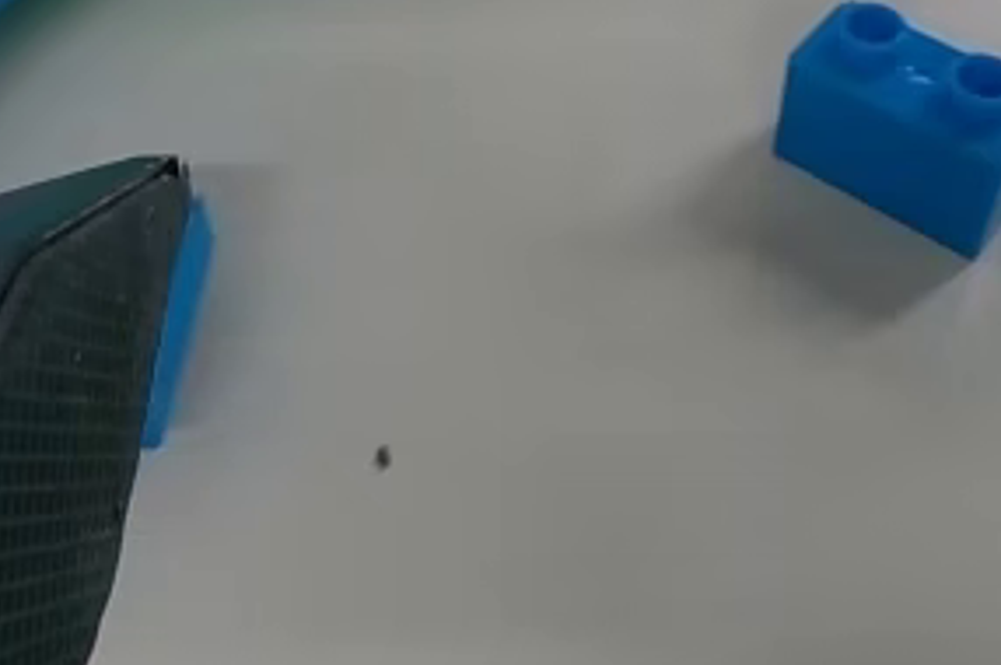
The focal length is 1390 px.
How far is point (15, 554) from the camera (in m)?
0.070
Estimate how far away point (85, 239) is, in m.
0.081
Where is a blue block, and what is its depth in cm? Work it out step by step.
Position in the image: (929, 131)
Endpoints: (866, 200), (949, 45)
Size in pixels = sqrt((949 - 866)^2 + (200 - 45)^2) = 176 px
True size ≈ 2.4 cm
Depth = focal length * true size / size in pixels = 1390 * 2.4 / 176 = 19.0 cm
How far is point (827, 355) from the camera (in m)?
0.179
